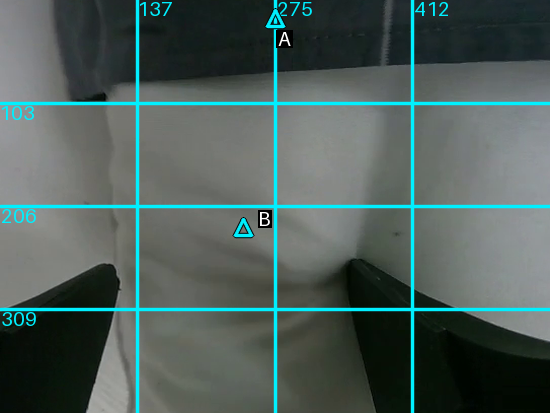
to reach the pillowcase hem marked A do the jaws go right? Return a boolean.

True

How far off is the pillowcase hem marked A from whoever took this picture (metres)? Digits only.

0.118

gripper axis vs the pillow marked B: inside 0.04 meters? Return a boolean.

True

